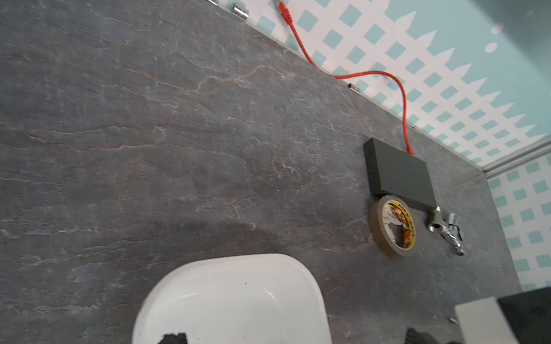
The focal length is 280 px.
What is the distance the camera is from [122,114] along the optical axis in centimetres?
31.4

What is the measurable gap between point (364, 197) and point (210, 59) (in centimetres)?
31.1

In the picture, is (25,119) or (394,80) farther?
(394,80)

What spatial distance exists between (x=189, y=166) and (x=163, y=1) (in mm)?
238

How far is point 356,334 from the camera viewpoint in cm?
33.7

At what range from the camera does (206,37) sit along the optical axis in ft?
1.402

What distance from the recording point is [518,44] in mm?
527

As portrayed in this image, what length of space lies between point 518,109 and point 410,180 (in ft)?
1.314

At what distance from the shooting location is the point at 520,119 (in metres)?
0.677

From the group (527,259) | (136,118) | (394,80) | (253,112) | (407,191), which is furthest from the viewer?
(527,259)

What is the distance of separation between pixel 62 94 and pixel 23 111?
3.5 centimetres

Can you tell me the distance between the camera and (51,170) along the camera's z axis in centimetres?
25.9

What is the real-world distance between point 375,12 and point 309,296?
1.539ft

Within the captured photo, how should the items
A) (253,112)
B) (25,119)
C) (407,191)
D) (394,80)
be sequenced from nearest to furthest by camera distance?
(25,119) < (253,112) < (407,191) < (394,80)

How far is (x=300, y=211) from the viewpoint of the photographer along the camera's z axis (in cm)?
37.9

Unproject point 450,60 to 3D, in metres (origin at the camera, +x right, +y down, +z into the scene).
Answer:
(0.358, -0.211, 0.565)

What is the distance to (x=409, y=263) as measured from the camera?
1.461 ft

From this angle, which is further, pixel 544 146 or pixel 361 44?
pixel 544 146

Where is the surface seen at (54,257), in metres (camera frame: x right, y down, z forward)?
(-0.178, 0.066, 0.233)

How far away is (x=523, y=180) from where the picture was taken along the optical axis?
0.752 meters

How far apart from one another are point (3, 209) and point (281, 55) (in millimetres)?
415

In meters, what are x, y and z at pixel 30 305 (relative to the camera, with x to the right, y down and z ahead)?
(-0.183, 0.094, 0.213)

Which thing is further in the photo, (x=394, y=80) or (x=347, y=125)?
(x=394, y=80)
